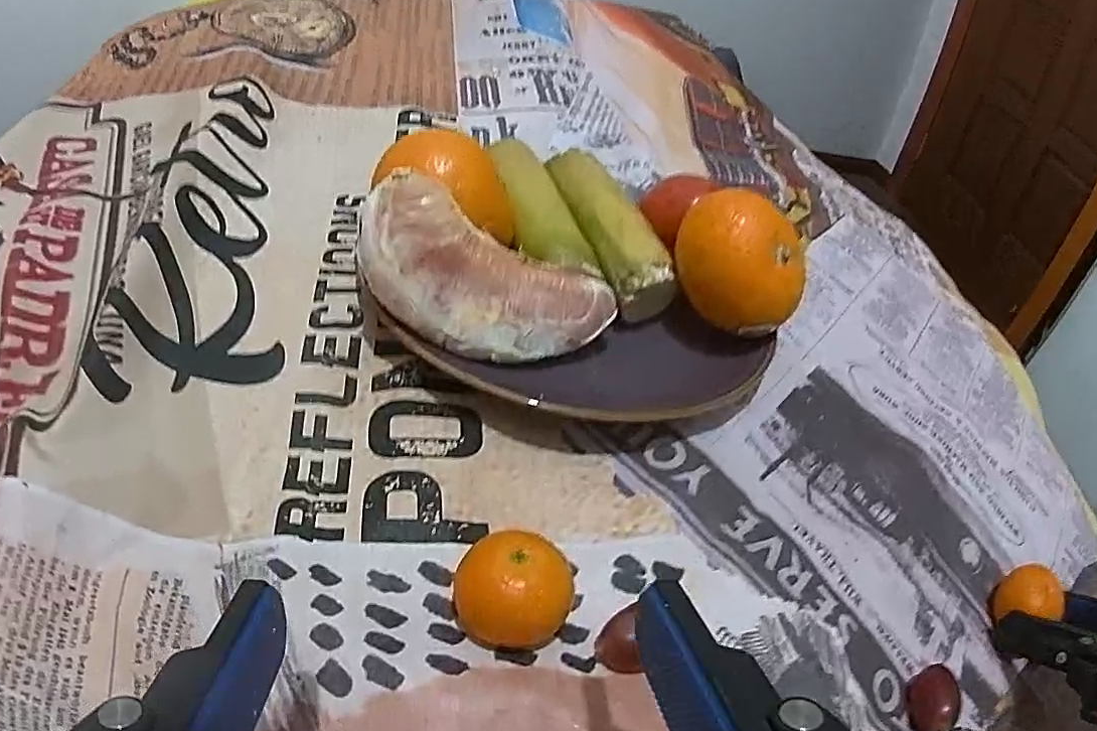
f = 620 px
Question: So to get the dark plate @ <622, 384> to the loose orange @ <513, 591>, are we moving it closer to the camera or farther from the camera?
1) farther
2) closer
Answer: 2

Question: Is the width of the loose orange @ <513, 591> larger than 2 cm?
1) No
2) Yes
Answer: 2

Question: To get the dark plate @ <622, 384> onto the loose orange @ <513, 591>, is the required image direction down or up?
1) up
2) down
Answer: 2

